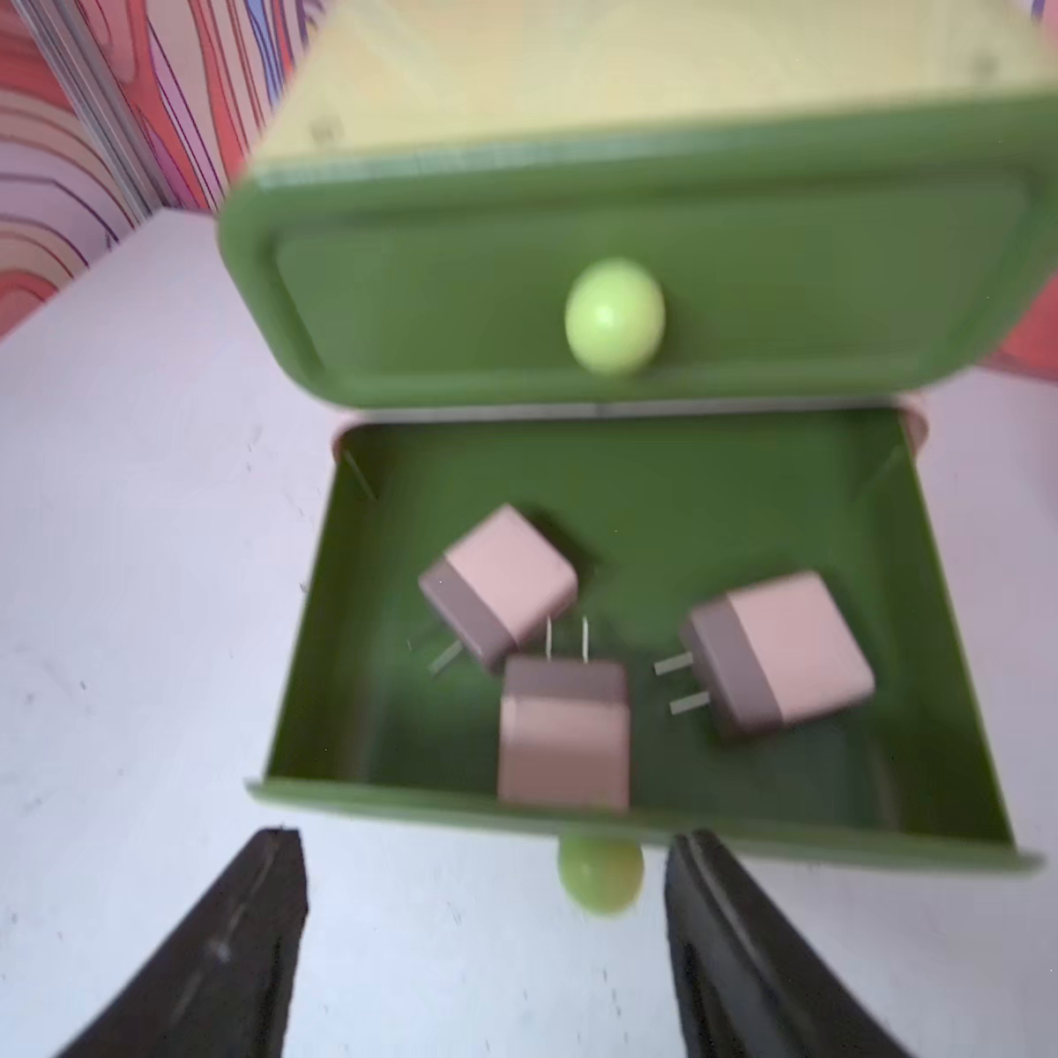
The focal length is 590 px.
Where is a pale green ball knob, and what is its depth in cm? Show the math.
Position in the image: (614, 310)
Opposite edges: (565, 317), (664, 317)
Size in the image = 664 - 565 = 99 px
Physical size ≈ 2.3 cm
Depth = focal length × physical size / size in the image = 590 × 2.3 / 99 = 13.7 cm
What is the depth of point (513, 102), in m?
0.135
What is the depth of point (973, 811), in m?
0.161
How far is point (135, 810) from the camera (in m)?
0.284
